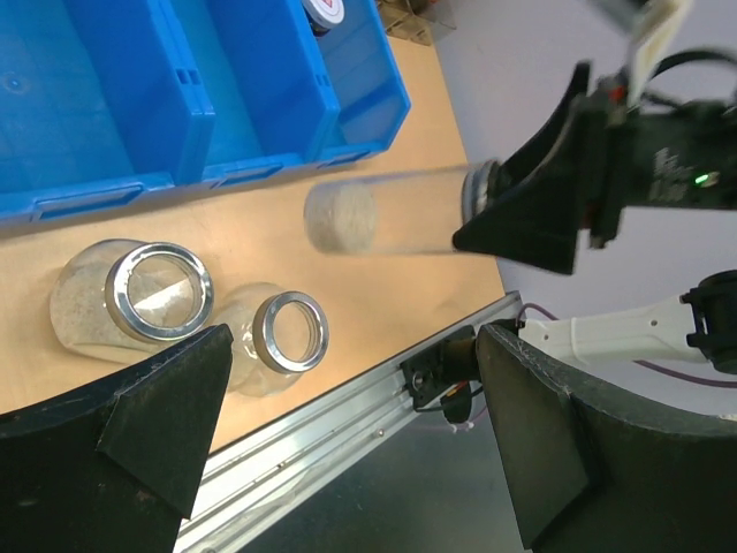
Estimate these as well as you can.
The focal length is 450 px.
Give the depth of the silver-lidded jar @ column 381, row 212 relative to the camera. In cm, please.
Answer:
33.5 cm from the camera.
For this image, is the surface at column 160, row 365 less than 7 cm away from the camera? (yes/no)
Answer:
No
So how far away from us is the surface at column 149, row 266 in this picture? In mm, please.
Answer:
The surface at column 149, row 266 sits about 301 mm away.
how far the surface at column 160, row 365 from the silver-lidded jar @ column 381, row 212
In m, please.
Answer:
Around 0.247 m, point to point.
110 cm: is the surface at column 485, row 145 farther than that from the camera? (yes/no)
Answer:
No
